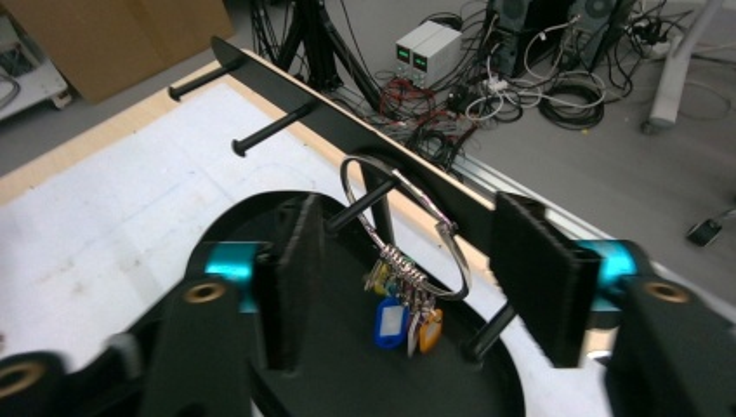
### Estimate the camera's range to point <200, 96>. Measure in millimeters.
514mm

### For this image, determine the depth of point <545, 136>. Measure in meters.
1.299m

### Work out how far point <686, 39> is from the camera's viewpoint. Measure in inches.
51.9in

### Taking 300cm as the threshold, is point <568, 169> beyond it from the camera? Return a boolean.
false

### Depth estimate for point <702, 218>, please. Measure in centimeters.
105.3cm

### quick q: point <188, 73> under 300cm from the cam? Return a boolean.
true

